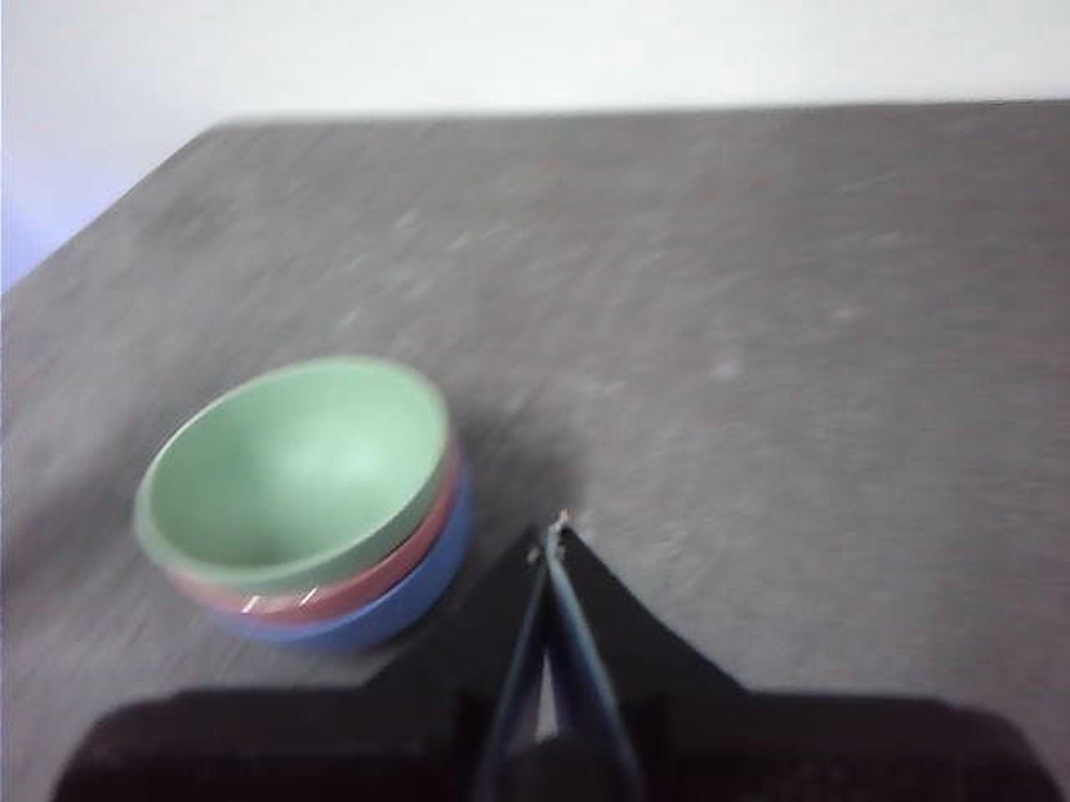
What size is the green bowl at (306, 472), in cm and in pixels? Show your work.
Actual span ≈ 15.0 cm
Edge pixels: (135, 515), (447, 442)
Apparent span = √((447 - 135)² + (515 - 442)²) = 320 px
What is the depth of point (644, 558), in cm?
41.6
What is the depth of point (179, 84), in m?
0.99
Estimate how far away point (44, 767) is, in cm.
41.4
